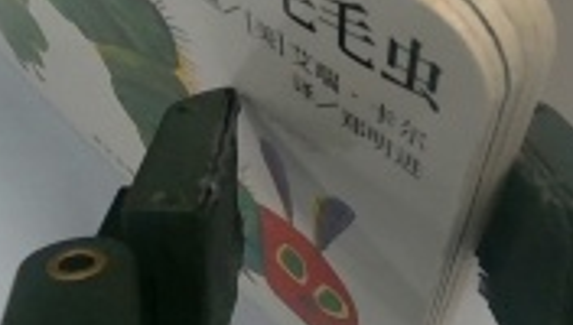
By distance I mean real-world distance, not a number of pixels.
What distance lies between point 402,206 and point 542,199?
0.052 feet

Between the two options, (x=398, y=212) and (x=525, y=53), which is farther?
(x=398, y=212)

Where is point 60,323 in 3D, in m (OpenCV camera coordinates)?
(-0.019, 0.014, 0.062)

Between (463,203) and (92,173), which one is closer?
(463,203)

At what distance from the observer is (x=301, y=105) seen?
0.284 ft

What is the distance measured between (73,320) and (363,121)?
3.6 cm

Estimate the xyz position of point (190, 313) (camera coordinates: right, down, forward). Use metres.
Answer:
(-0.010, 0.016, 0.076)

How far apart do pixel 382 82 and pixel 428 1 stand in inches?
0.52

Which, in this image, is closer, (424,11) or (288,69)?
(424,11)

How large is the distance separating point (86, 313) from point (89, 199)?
5.61 inches

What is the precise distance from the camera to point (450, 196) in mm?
75

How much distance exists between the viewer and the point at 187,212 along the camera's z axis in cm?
7.3

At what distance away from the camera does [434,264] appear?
0.087m

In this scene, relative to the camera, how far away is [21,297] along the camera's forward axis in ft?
0.214

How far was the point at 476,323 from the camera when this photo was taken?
175mm

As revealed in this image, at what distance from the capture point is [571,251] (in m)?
0.072

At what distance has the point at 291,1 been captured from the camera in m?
0.074
